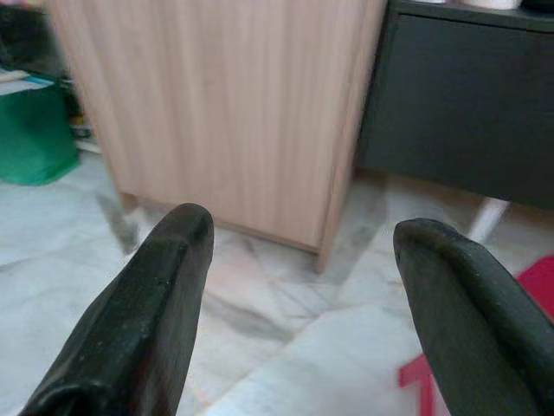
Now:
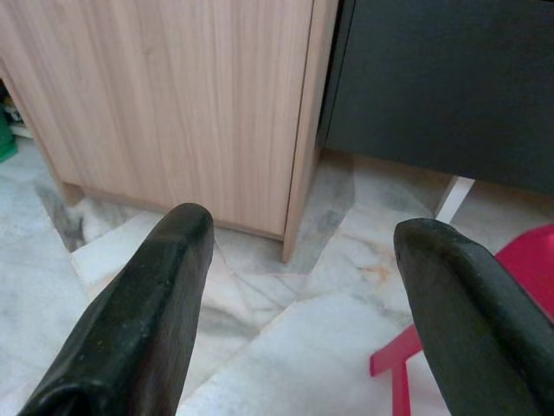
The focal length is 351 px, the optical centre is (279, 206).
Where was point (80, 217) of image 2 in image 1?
[134, 224]
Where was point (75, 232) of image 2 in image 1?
[129, 238]
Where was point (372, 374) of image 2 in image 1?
[400, 385]
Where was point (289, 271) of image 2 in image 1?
[323, 282]
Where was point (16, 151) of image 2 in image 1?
[79, 163]
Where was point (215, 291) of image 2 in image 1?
[253, 297]
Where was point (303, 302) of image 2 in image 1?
[335, 312]
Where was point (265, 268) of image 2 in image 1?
[300, 278]
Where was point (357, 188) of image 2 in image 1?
[390, 206]
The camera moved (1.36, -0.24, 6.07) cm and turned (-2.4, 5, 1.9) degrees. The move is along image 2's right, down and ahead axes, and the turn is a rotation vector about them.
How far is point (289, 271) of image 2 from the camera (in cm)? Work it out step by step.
Match in image 1: (323, 282)
Lens distortion: small
With the camera's turn undone = (323, 282) rotated by (2.4, -5, -1.9) degrees = (294, 265)
Parallax in y = 265 - 271 = -6 px, too small to triangulate
Depth by eye ≈ 79.2 cm
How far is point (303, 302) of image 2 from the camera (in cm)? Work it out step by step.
Match in image 1: (335, 312)
Lens distortion: small
With the camera's turn undone = (335, 312) rotated by (2.4, -5, -1.9) degrees = (307, 294)
Parallax in y = 294 - 302 = -8 px, too small to triangulate
Depth by eye ≈ 73.9 cm
